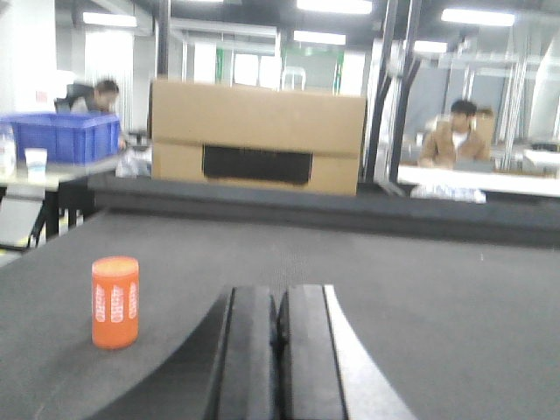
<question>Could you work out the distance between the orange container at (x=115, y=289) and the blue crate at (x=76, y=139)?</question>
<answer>Roughly 1205 millimeters</answer>
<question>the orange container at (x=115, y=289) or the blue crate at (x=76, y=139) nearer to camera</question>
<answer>The orange container</answer>
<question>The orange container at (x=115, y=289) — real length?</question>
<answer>Roughly 92 millimeters</answer>
